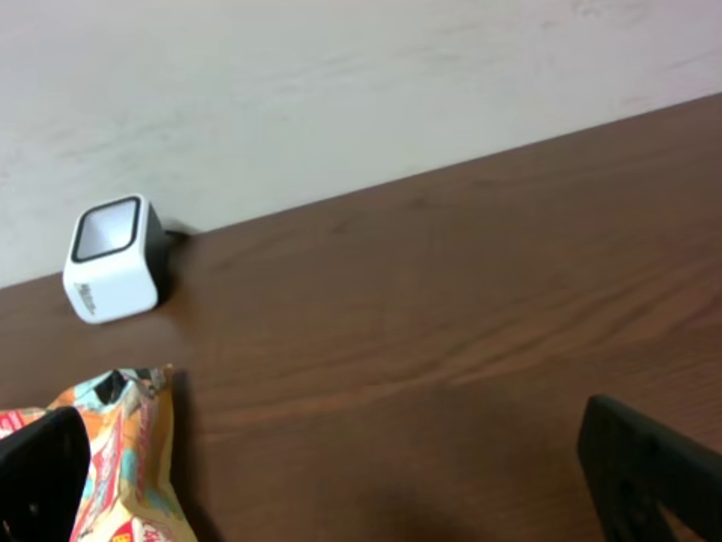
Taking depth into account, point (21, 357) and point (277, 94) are 38.4 centimeters apart.
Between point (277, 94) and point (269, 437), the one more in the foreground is point (269, 437).
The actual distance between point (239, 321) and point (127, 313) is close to 13.7 centimeters.
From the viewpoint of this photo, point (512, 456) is 26.4 centimeters away.
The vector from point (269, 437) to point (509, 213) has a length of 30.6 centimeters.
